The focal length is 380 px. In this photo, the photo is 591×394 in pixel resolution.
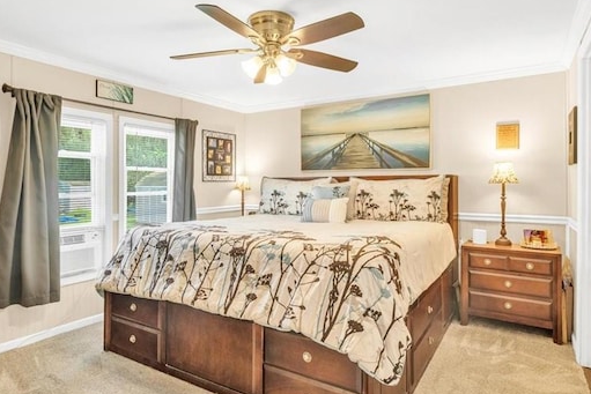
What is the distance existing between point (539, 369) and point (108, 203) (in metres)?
3.80

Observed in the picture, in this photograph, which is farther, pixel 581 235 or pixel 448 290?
pixel 448 290

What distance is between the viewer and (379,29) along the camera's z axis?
9.20ft

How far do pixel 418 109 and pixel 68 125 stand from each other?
3.53m

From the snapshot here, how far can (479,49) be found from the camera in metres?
3.26

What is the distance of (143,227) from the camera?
115 inches

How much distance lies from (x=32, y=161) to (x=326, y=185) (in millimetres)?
2641

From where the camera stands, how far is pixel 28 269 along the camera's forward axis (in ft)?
9.62

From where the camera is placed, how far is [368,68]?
12.2 ft

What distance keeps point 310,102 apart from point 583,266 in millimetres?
3291

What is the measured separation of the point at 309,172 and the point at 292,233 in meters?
2.44

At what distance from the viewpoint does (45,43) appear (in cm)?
293

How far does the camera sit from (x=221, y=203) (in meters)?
5.04

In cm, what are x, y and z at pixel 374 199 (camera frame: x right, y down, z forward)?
(79, 2, 391)

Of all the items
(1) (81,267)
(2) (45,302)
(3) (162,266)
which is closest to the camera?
(3) (162,266)

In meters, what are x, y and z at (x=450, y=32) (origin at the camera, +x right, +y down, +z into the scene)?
(1.15, -1.23, 2.91)

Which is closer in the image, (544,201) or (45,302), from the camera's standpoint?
(45,302)

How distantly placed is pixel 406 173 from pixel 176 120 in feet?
8.79

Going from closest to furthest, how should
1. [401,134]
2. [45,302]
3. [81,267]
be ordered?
[45,302], [81,267], [401,134]

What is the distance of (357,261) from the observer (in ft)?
6.41

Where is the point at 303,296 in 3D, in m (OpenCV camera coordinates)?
(0.04, 0.52, 2.01)

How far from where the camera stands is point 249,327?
7.28ft

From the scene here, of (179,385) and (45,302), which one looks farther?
(45,302)
